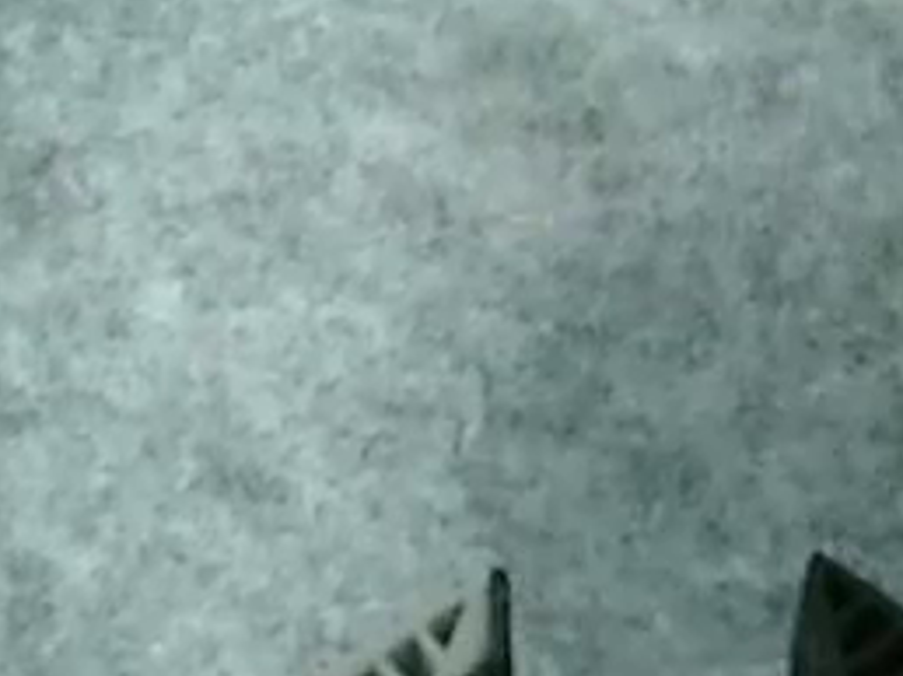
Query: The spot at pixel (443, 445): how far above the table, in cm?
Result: about 0.0 cm
